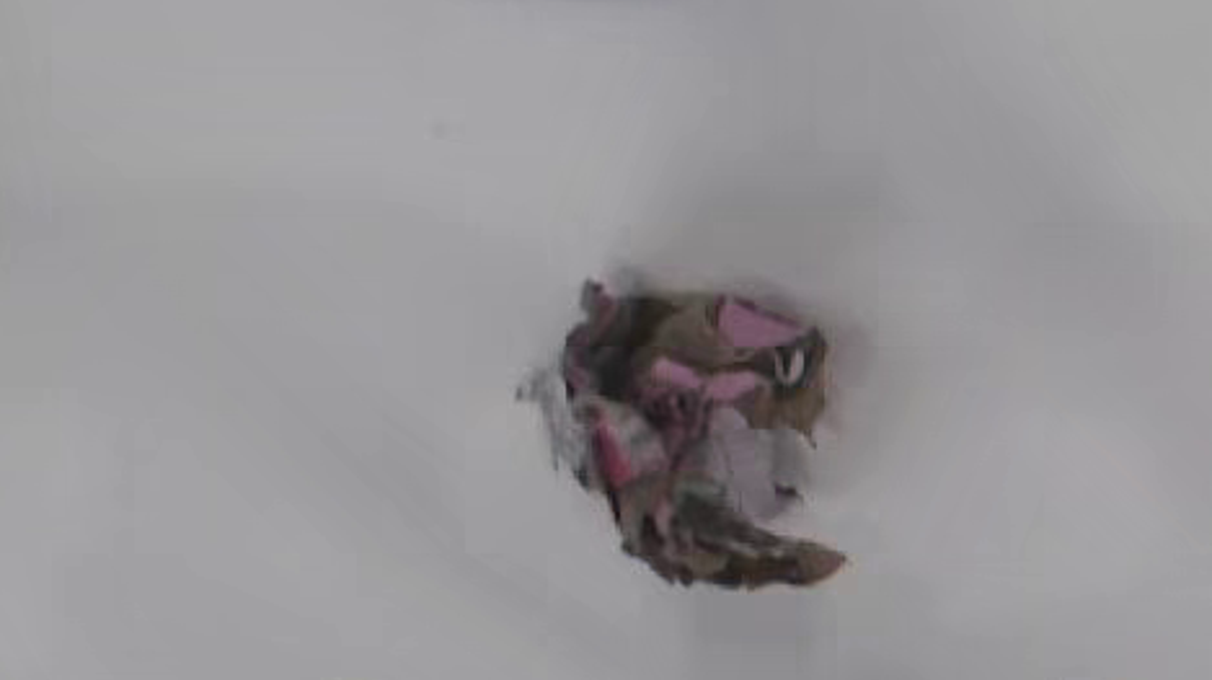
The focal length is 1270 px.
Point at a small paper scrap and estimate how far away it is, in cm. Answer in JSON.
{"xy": [670, 396], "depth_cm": 16.2}
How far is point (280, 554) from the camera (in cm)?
19.6
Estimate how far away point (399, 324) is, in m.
0.182
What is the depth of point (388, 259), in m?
0.179
